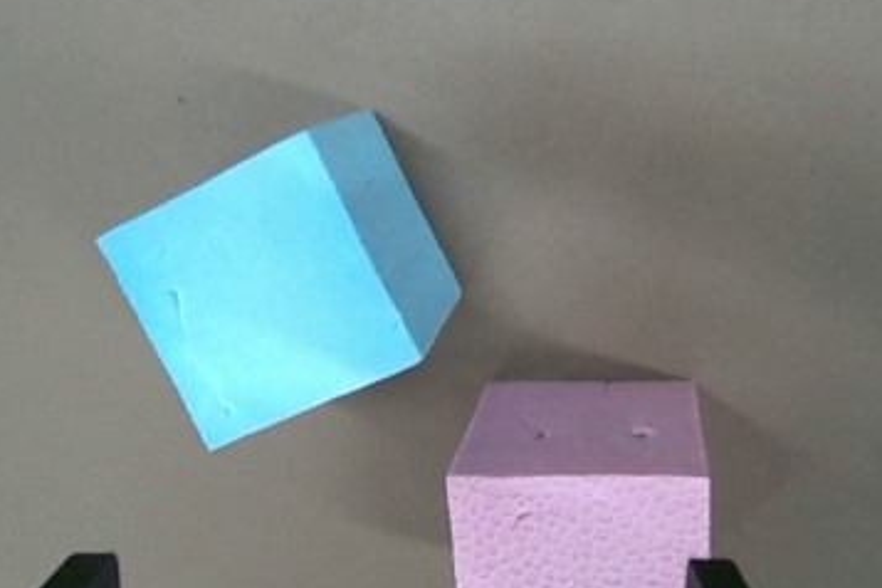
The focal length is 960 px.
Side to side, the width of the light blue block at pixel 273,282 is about 8 centimetres.
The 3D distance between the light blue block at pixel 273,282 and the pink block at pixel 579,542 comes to 9 centimetres.
